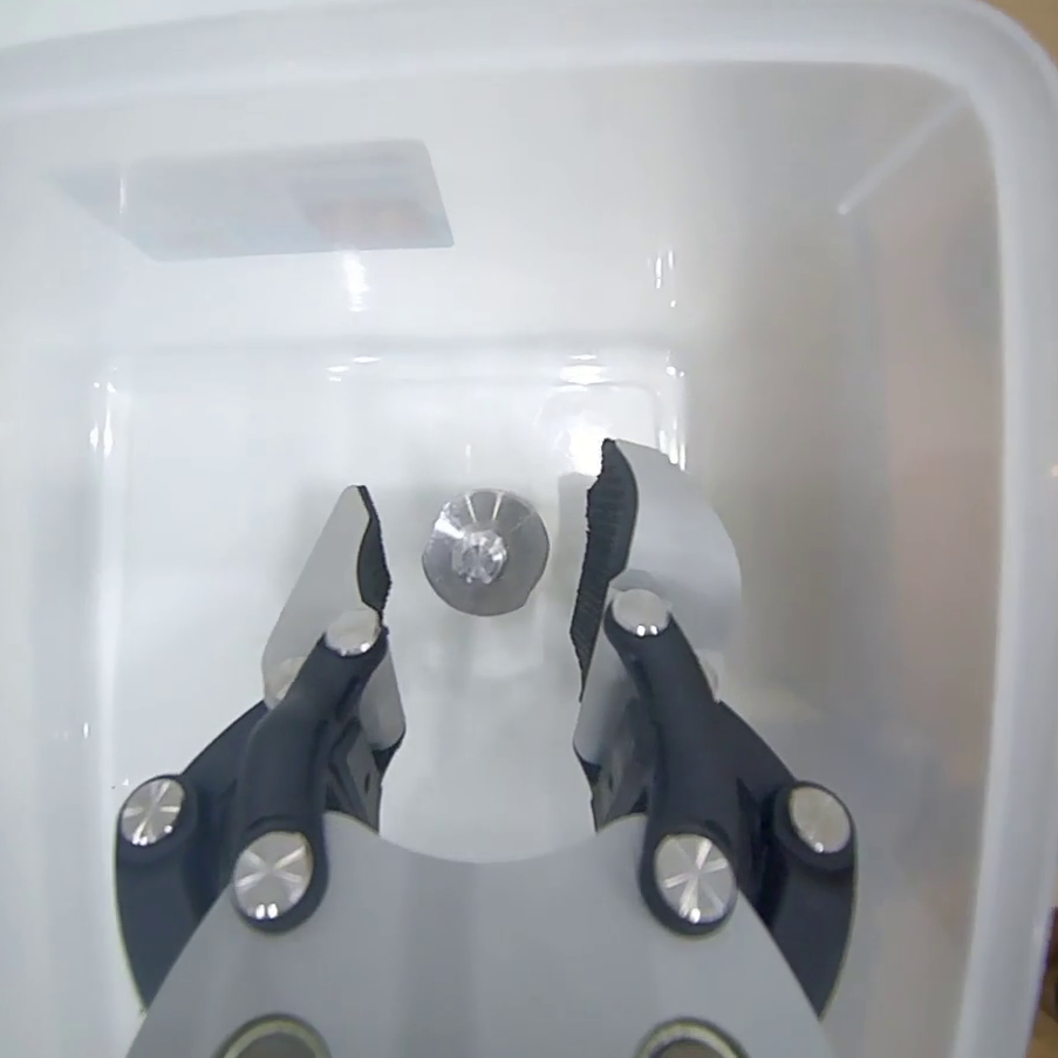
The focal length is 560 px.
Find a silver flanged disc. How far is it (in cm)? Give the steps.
Location: (489, 540)
Opposite edges: (464, 612), (510, 492)
Apparent size = sqrt((510 - 464)^2 + (612 - 492)^2) = 129 px
Actual size ≈ 2.5 cm
Distance = focal length * actual size / apparent size = 560 * 2.5 / 129 = 10.9 cm
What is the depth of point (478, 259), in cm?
11.0
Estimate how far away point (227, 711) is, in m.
0.157
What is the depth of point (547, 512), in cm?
15.3
